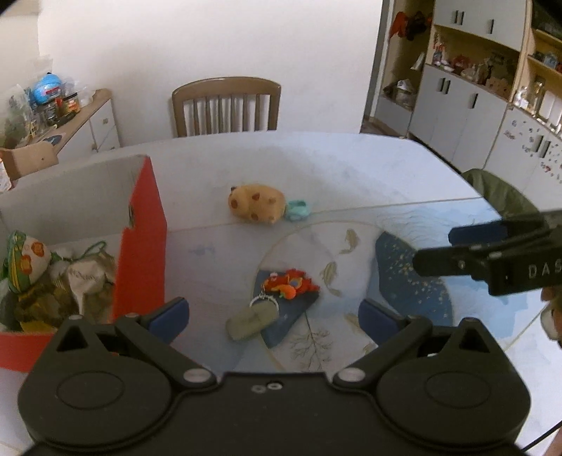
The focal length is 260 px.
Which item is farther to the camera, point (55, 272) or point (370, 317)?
point (55, 272)

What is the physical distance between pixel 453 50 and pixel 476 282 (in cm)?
274.0

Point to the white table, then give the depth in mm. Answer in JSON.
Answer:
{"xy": [351, 168], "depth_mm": 473}

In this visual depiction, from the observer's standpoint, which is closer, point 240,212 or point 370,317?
point 370,317

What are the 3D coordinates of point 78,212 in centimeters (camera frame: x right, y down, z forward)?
(-26.2, -3.6, 27.4)

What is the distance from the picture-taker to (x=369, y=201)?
40.4 cm

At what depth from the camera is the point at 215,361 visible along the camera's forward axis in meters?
0.217

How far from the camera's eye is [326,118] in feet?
4.130

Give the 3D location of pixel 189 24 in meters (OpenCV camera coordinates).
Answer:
(-0.356, -0.884, 0.761)

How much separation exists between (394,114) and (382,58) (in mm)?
689

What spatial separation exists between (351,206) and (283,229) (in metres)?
0.123

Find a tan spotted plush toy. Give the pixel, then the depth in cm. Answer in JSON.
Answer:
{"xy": [254, 203], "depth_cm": 32.2}

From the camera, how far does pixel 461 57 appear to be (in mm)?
1562

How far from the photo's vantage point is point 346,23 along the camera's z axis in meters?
0.893

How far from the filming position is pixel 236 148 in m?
0.499

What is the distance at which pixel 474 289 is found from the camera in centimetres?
28.6

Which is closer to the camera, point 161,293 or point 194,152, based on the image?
point 161,293

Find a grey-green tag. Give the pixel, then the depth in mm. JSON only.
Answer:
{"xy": [269, 304], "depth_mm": 242}

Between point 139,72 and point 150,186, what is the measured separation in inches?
38.93

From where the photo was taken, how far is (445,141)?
1.896 m
